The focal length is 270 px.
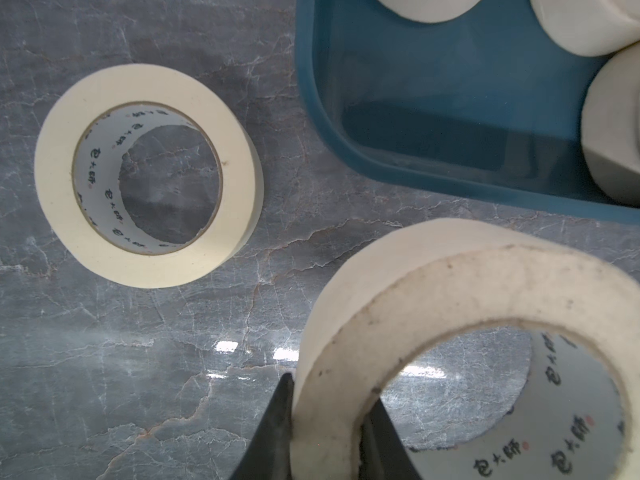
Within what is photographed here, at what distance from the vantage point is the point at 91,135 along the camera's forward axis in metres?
0.15

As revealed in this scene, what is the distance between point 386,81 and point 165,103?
0.14 metres

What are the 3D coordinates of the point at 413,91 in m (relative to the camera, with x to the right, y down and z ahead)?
(0.066, -0.099, 0.188)

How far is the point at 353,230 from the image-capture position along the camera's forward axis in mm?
197

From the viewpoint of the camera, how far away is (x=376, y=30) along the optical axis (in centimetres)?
18.2

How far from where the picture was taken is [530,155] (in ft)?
0.66

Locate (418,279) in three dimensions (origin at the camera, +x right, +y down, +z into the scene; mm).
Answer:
(24, 9, 64)

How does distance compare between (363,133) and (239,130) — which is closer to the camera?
(239,130)

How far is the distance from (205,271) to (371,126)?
0.466ft

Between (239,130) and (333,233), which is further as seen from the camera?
(333,233)

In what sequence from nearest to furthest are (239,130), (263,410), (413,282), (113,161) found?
(413,282) < (239,130) < (113,161) < (263,410)

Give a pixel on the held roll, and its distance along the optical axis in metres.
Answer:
[475, 287], 0.065 metres

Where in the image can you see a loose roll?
(55, 165)

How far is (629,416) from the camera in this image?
75 mm

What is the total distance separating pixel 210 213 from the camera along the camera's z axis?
189 millimetres

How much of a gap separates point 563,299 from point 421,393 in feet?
0.60

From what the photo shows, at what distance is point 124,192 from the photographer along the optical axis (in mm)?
184

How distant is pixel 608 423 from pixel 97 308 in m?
0.27

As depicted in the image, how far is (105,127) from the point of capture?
0.15 metres
